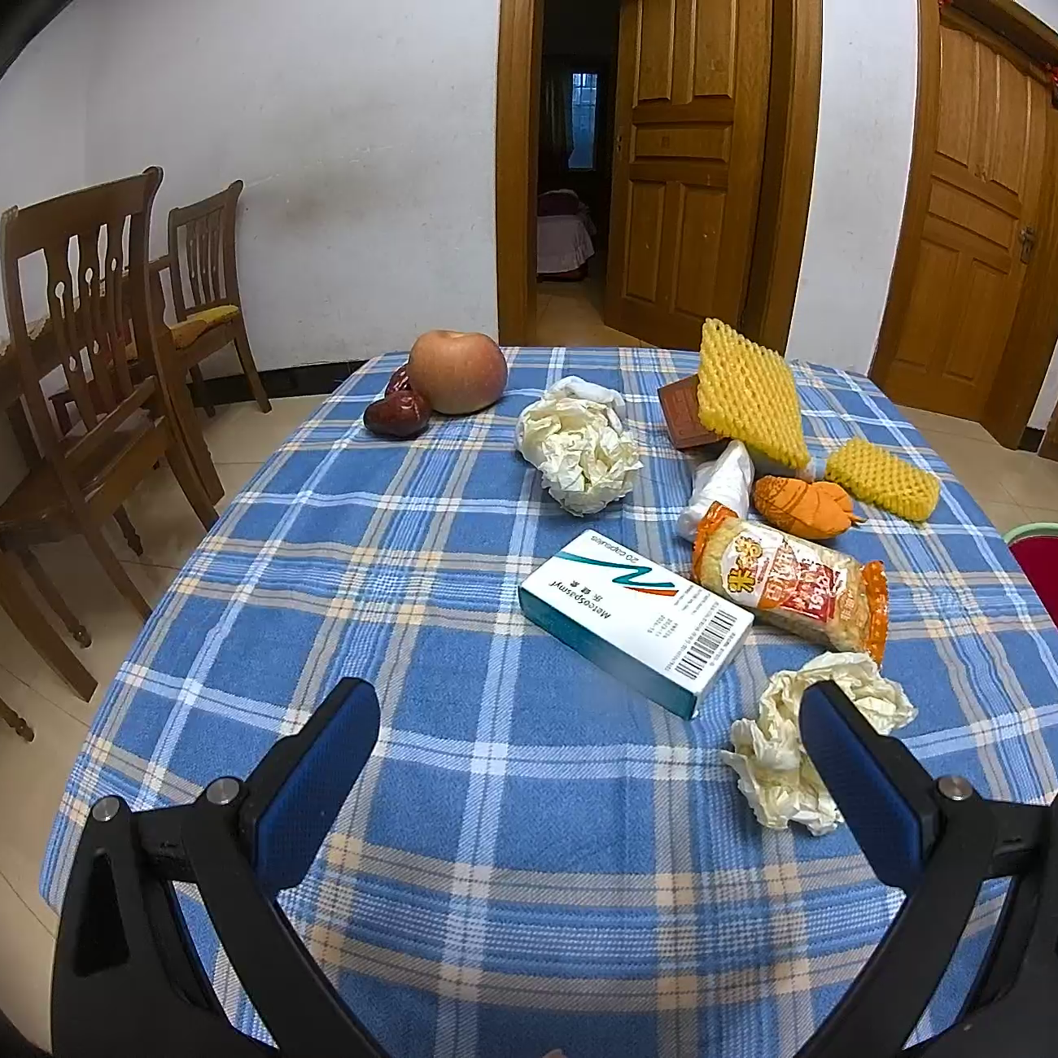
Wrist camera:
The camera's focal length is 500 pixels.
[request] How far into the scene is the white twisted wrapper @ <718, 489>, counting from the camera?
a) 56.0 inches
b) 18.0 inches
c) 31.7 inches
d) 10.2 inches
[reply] d
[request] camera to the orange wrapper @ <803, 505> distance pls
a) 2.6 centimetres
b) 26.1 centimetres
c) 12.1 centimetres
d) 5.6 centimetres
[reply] b
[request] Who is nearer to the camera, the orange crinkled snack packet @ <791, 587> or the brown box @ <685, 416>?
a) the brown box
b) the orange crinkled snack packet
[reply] b
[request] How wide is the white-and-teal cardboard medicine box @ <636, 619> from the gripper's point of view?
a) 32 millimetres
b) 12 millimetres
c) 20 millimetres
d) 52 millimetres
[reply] d
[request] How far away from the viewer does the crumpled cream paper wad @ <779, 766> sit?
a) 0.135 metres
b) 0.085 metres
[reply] a
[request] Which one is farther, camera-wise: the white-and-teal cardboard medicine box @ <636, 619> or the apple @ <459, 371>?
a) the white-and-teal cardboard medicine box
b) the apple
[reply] b
